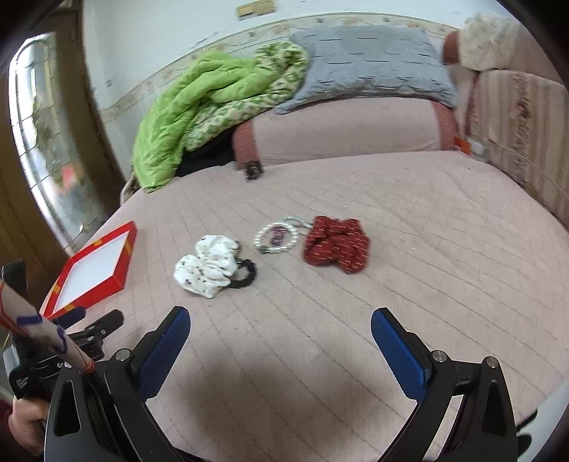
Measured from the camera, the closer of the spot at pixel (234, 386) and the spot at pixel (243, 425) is the spot at pixel (243, 425).
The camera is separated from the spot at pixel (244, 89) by fifty-nine centimetres.
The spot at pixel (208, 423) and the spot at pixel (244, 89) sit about eighty-two centimetres from each other.
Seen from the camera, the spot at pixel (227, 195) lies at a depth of fifty-three centimetres.
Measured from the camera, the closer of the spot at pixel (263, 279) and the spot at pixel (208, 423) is the spot at pixel (208, 423).
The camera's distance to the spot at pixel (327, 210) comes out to thirty-seven centimetres.
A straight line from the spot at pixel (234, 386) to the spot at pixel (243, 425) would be four centimetres long.
